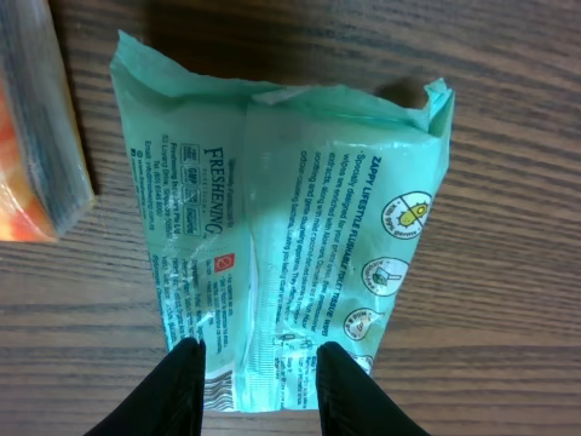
From the camera, how far is the surface at [328, 277]?
Around 10.3 cm
I need to know if the surface at [444, 294] is closer than 6 cm to the camera. True or false?
False
Tell me the distance between the camera and the surface at [167, 247].
Around 9.4 cm
How far is the surface at [72, 277] from me, looking through this camera?
Around 12.9 cm
Is the surface at [475, 132] nearer than 5 cm to the camera or not? True or false?
False
Let me check the distance from the surface at [328, 277] to the surface at [475, 132].
Around 6.0 cm
Distance between the surface at [444, 294] and the surface at [187, 66] please
Around 11.4 cm
Tell me the distance between the camera and the surface at [187, 66].
Around 10.0 cm
